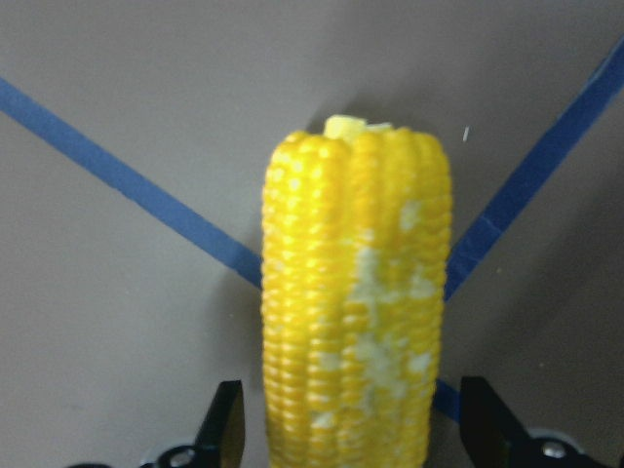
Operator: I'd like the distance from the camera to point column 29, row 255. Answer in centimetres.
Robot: The camera sees point column 29, row 255 at a depth of 17.1 cm.
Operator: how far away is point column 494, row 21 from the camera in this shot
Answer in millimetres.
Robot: Point column 494, row 21 appears at a camera distance of 136 mm.
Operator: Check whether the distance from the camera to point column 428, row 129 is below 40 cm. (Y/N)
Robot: Y.
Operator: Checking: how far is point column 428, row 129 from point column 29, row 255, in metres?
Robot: Measured in 3D, the distance from point column 428, row 129 to point column 29, row 255 is 0.152 m.
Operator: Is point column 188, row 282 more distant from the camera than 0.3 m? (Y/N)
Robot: N.
